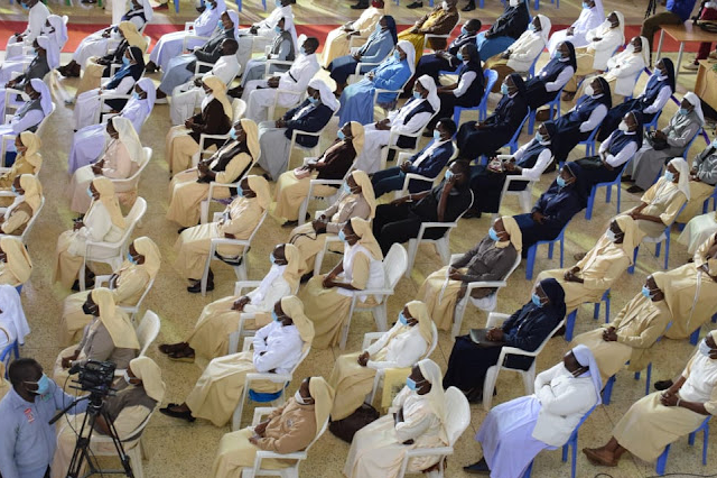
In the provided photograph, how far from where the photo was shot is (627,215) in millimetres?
7864

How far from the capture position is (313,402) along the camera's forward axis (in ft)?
19.5

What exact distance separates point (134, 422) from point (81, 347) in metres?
0.90

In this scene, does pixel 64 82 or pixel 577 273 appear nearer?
pixel 577 273

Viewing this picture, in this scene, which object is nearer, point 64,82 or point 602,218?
point 602,218

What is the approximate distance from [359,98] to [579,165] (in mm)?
2583

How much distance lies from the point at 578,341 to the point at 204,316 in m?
2.62

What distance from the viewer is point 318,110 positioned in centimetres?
954

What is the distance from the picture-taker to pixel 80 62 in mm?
11115

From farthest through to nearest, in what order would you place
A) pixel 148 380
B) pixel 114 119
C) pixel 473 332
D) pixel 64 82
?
pixel 64 82 > pixel 114 119 > pixel 473 332 > pixel 148 380

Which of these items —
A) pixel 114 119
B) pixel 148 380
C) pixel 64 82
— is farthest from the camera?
pixel 64 82

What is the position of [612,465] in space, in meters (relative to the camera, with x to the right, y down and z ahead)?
(1.64, 1.46, 6.73)

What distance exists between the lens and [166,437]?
659 centimetres

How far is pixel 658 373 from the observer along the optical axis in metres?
7.66

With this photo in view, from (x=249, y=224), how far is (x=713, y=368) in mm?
3454

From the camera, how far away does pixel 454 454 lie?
22.0 ft

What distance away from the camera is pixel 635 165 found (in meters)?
9.95

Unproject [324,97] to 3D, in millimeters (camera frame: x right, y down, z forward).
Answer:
(-315, -1304, 9465)

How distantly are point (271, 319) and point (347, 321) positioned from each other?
65 centimetres

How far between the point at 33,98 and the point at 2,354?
3.38 meters

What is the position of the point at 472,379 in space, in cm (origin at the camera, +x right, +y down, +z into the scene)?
(78, 96, 709)

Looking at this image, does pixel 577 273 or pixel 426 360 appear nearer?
pixel 426 360

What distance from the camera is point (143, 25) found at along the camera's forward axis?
1132 centimetres
